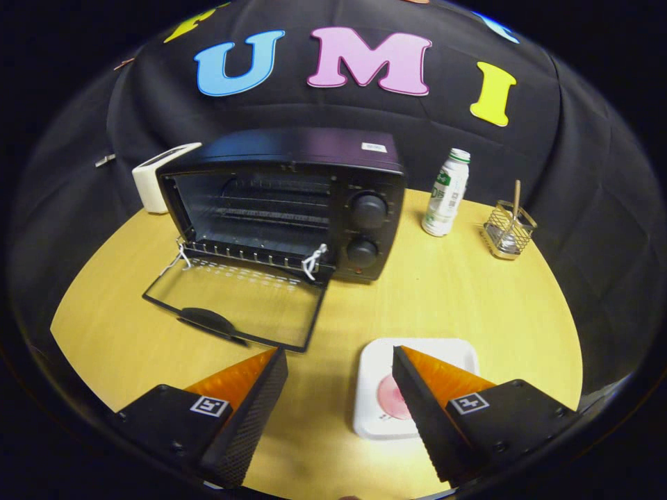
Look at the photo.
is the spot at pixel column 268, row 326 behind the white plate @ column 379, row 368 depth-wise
Yes.
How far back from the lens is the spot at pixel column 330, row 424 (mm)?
167
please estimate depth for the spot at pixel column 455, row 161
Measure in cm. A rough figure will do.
33
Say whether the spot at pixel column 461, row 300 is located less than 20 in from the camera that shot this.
Yes.
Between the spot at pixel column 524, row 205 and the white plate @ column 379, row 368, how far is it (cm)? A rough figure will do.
100
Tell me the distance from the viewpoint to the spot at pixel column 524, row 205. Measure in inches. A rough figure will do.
28
